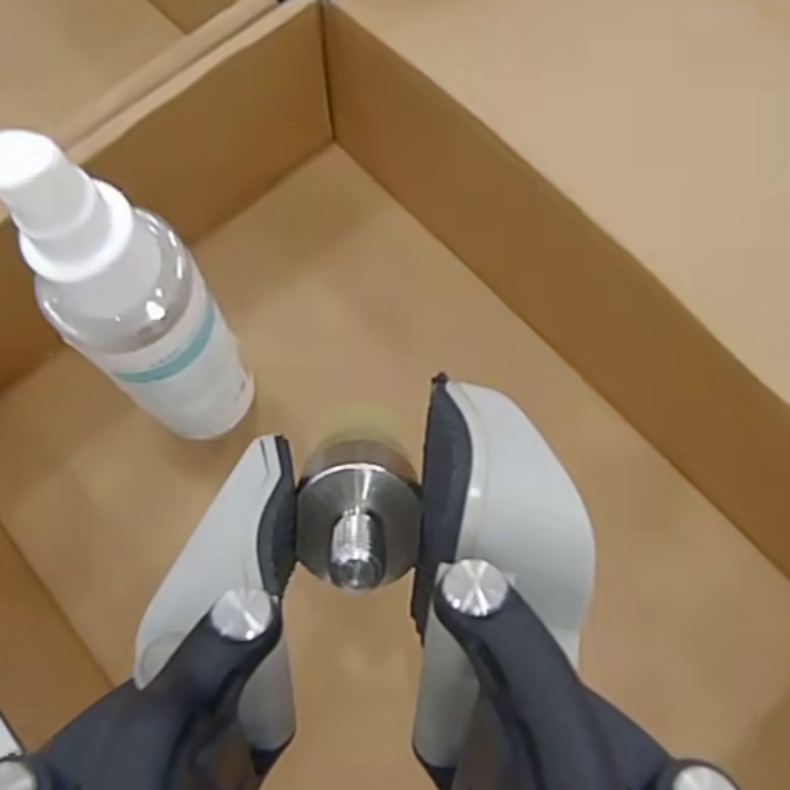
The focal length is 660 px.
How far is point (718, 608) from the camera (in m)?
0.225
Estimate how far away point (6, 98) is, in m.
0.297
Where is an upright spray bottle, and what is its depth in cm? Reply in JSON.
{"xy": [131, 302], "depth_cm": 15.5}
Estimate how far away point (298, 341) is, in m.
0.259
